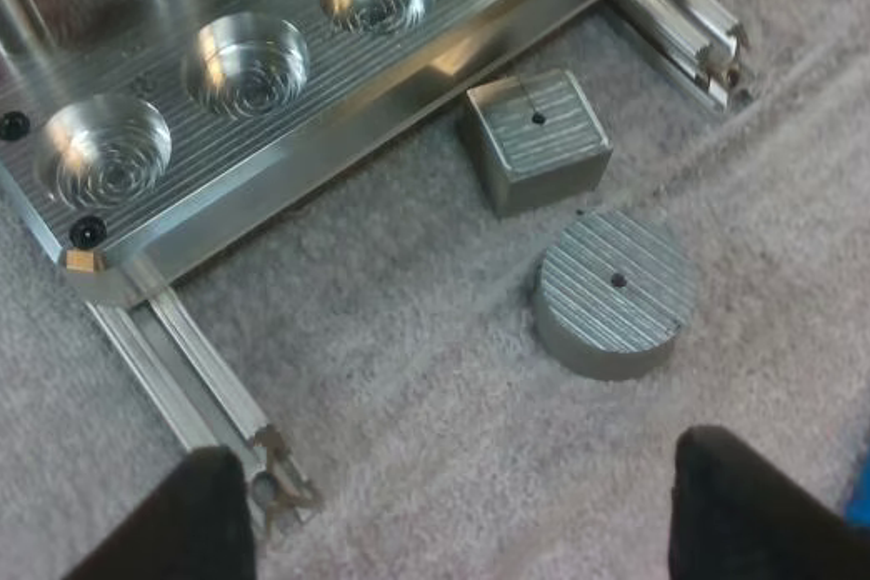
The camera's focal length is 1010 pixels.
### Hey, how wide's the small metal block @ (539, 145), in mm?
~46 millimeters

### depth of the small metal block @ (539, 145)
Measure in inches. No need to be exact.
~14 inches

